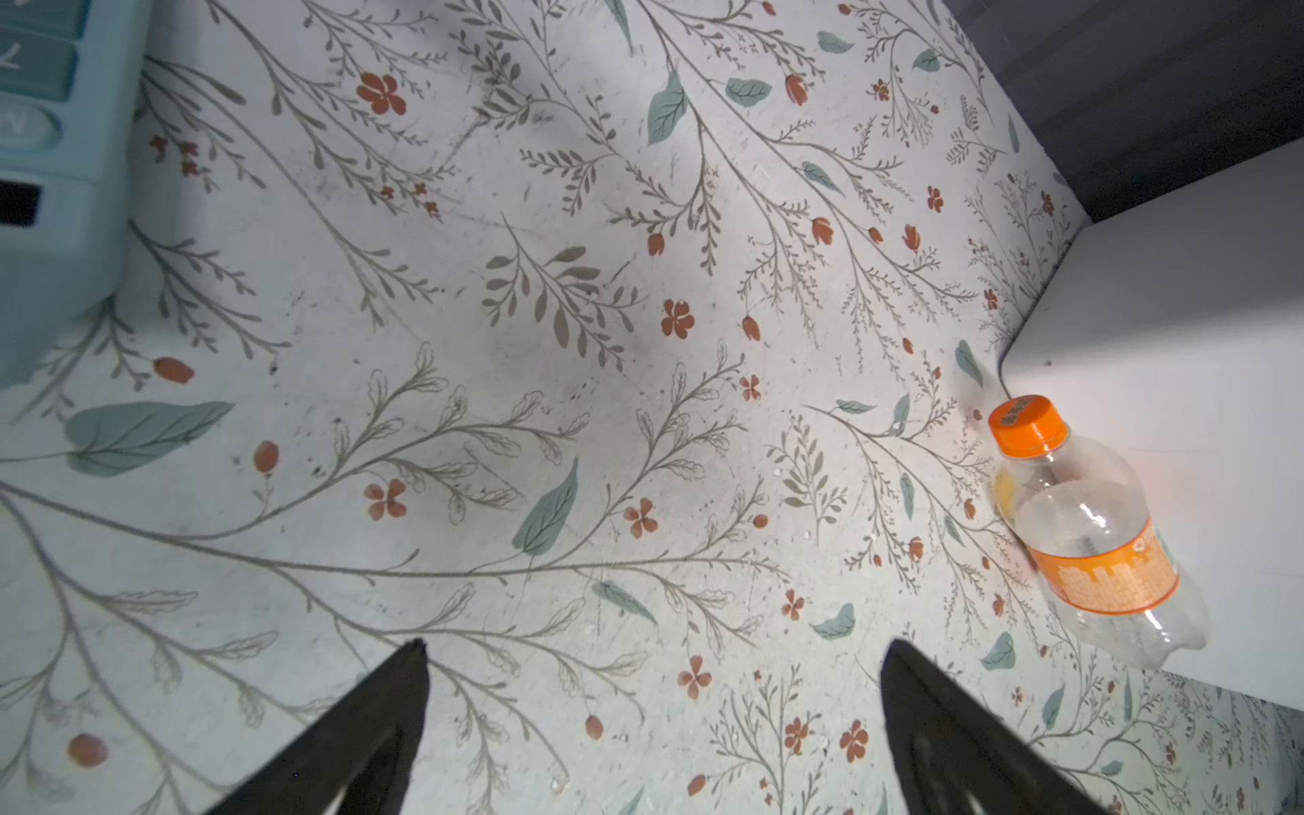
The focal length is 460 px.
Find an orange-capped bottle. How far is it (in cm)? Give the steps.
Pixel: (1070, 499)
Endpoints: (1016, 399), (1163, 664)
Size in the image = √((1163 - 1016)² + (664 - 399)²) = 303 px
Actual size ≈ 16.2 cm
Distance = focal length × actual size / size in the image = 460 × 16.2 / 303 = 24.6 cm
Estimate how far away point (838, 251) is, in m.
0.246
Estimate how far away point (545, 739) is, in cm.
15.4
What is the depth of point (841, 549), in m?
0.221
